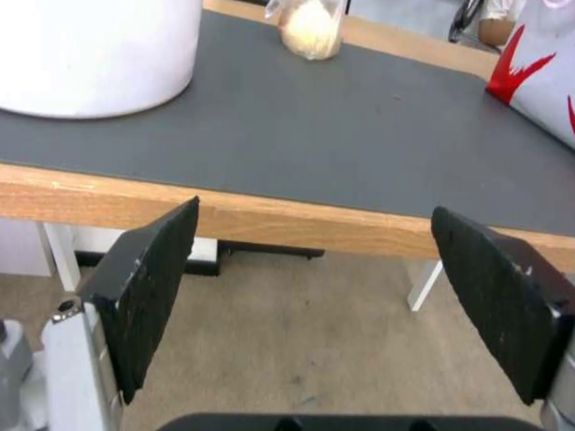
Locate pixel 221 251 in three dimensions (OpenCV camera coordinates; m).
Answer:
(-0.262, 0.106, 1.216)

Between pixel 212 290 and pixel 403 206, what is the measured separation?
984 mm

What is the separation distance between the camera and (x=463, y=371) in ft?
3.57

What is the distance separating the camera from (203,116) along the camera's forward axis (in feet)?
0.86

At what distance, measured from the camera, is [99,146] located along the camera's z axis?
0.20 m

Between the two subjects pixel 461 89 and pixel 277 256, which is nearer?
pixel 461 89

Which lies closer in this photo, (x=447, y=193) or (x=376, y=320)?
(x=447, y=193)

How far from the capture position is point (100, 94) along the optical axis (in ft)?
0.70

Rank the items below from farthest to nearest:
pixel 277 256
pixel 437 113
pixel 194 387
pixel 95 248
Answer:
1. pixel 277 256
2. pixel 95 248
3. pixel 194 387
4. pixel 437 113

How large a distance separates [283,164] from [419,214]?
10.8cm

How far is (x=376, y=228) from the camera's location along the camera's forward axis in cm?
21.7

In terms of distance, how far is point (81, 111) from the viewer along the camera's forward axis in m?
0.21

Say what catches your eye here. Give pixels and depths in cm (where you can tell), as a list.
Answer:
- takeout bag (548, 84): 40.7 cm
- clear bag (309, 24)
- bowl (84, 47): 19.1 cm

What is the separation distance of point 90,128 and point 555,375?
10.35 inches

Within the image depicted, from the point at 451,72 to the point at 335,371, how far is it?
2.436 ft

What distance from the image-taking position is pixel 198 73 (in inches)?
12.64

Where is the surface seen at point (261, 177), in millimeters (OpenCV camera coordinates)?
(-19, -20, 221)

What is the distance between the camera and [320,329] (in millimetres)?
1092
